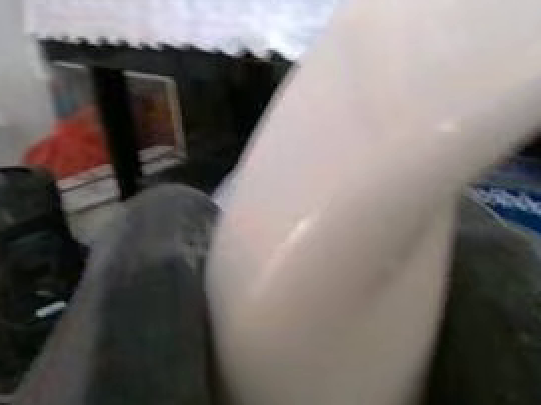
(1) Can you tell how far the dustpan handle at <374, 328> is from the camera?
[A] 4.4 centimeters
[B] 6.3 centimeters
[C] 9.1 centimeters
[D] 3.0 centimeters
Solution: B
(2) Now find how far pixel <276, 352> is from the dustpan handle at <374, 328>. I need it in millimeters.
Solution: 8 millimeters
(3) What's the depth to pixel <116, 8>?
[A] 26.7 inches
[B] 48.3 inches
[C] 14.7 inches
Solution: B
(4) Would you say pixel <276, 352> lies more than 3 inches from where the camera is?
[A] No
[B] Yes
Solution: A
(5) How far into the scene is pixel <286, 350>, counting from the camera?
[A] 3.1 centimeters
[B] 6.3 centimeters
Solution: B
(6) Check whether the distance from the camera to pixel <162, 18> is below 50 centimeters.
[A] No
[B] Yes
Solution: A
